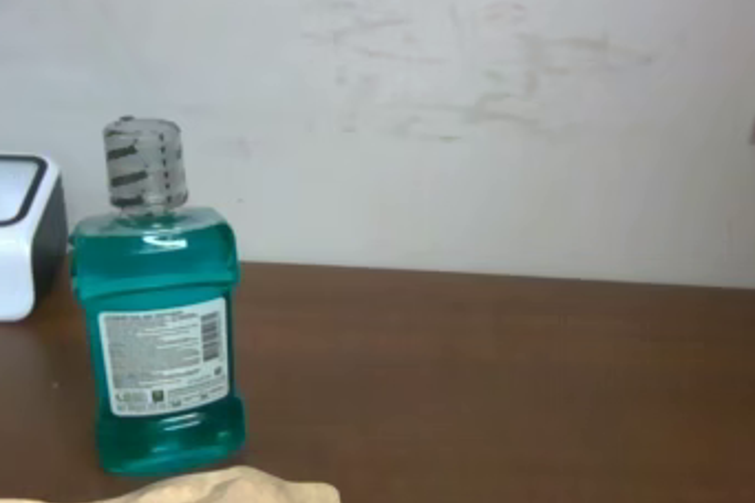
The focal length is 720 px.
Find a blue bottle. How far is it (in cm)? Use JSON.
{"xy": [155, 250], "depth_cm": 31.6}
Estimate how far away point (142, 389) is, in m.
0.35
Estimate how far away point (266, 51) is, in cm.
55.1
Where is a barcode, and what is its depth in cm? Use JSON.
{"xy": [208, 318], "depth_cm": 34.4}
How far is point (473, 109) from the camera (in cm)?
57.5
